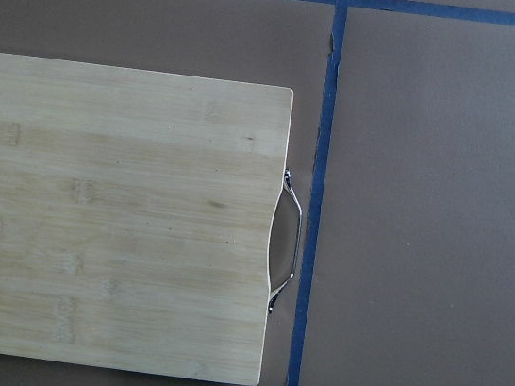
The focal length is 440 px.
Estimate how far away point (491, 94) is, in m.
0.359
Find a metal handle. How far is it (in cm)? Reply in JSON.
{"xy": [289, 190], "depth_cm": 35.8}
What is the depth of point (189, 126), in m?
0.351
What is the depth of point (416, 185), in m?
0.362
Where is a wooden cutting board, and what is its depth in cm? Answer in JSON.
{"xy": [127, 185], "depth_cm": 35.1}
